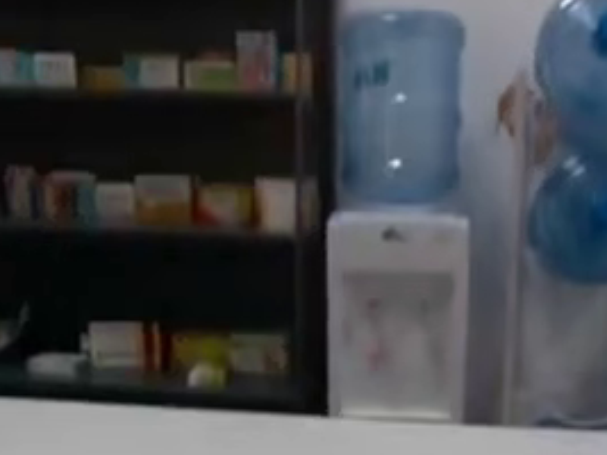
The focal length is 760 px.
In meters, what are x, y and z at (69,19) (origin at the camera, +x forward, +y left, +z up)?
(2.005, 0.571, 0.507)

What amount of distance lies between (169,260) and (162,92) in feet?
1.465

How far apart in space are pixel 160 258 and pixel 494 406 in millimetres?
955

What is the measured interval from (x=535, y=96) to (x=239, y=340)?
914 millimetres

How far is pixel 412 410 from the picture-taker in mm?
1593

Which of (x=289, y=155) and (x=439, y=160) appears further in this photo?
(x=289, y=155)

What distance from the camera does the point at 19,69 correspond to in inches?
74.90

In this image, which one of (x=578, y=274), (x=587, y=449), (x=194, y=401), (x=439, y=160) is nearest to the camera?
(x=587, y=449)

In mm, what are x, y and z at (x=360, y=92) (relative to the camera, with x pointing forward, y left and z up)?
(1596, -123, 276)

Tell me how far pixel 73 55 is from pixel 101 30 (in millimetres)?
98

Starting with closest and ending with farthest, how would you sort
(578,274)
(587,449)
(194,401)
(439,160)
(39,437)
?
(587,449), (39,437), (578,274), (439,160), (194,401)

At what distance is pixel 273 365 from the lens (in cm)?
187.0

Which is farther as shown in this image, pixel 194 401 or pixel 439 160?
pixel 194 401

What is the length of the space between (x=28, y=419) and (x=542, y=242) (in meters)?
1.075

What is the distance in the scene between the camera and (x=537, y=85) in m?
1.537

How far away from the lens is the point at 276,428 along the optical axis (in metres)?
0.708

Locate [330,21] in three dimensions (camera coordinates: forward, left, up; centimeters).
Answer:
(188.3, -7.3, 49.1)

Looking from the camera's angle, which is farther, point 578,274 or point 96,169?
point 96,169

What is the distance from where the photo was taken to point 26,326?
2108 mm

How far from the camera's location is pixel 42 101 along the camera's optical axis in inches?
80.68

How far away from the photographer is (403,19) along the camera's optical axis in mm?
1549

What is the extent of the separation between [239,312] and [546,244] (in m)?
0.843

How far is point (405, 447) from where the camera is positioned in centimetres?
65.7
